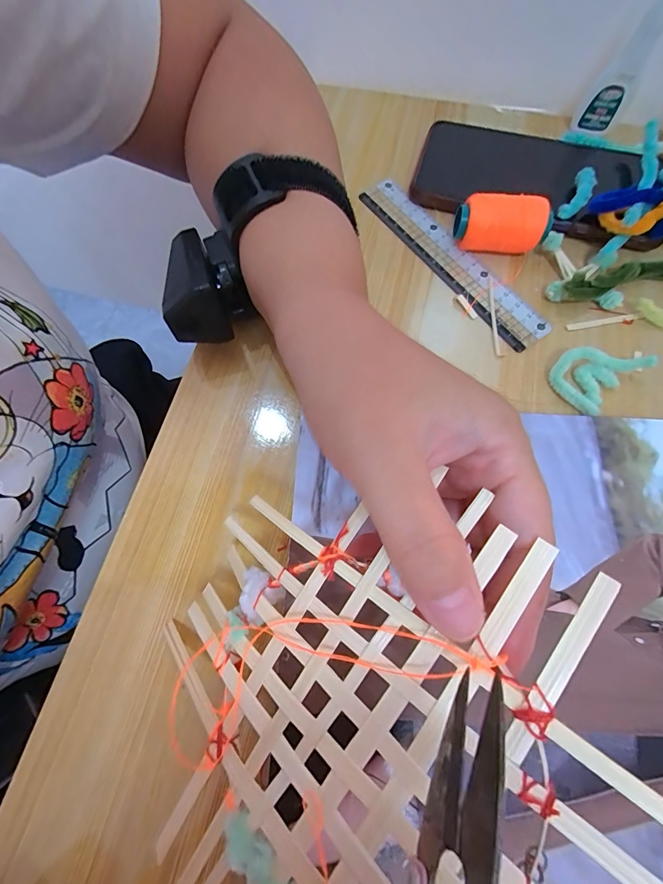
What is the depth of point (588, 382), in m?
0.19
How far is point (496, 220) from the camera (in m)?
0.21
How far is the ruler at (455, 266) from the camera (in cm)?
23.4
